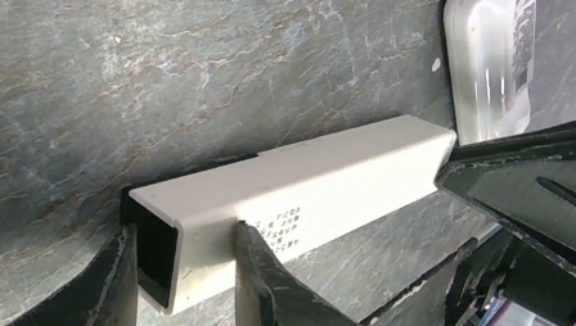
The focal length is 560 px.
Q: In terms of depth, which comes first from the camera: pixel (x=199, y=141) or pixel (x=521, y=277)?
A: Should be pixel (x=199, y=141).
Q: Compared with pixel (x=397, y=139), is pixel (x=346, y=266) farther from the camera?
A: Yes
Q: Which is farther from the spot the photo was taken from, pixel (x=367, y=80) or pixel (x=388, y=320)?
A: It's pixel (x=388, y=320).
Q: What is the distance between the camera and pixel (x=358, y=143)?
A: Around 20.5 cm.
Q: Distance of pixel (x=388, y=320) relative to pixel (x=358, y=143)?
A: 19.2 cm or so.
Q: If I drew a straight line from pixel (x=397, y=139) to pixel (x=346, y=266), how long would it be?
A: About 8.6 cm apart.
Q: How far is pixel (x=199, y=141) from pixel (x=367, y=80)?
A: Straight line: 8.5 cm.
